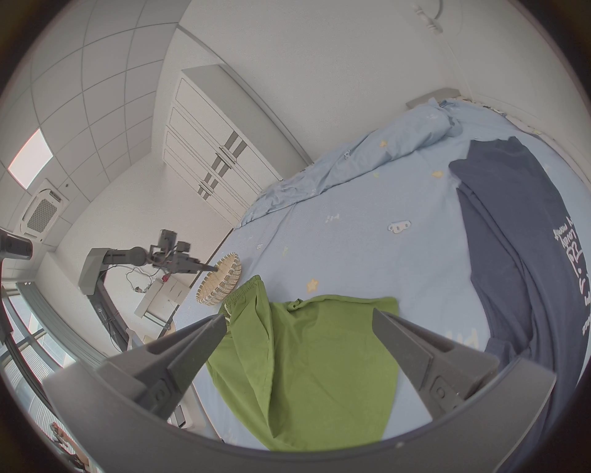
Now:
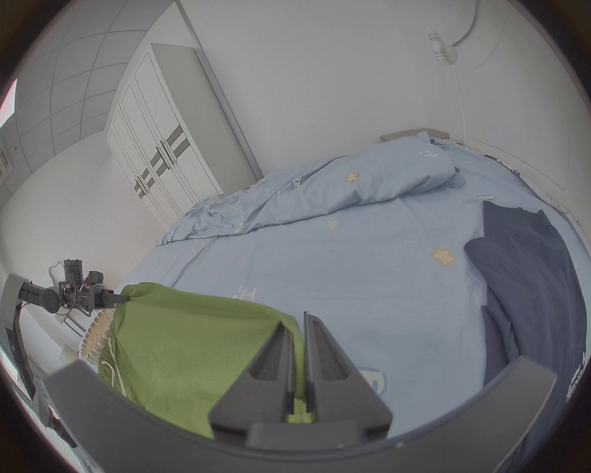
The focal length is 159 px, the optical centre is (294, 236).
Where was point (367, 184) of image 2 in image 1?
[393, 146]
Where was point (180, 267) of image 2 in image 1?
[273, 227]
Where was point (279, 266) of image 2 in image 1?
[349, 200]
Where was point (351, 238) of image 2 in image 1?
[388, 178]
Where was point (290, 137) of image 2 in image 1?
[328, 120]
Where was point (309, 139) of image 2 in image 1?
[344, 119]
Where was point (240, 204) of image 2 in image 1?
[309, 178]
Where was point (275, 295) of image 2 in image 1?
[351, 211]
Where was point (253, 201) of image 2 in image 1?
[319, 173]
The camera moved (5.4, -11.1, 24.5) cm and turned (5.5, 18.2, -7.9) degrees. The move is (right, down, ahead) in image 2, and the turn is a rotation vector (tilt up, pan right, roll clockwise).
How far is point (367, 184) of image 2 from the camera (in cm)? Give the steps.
Match in image 1: (393, 146)
Lens distortion: too large to triangulate
Depth ≈ 34.8 cm
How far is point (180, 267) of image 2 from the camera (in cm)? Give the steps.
Match in image 1: (273, 227)
Lens distortion: too large to triangulate
Depth ≈ 48.6 cm
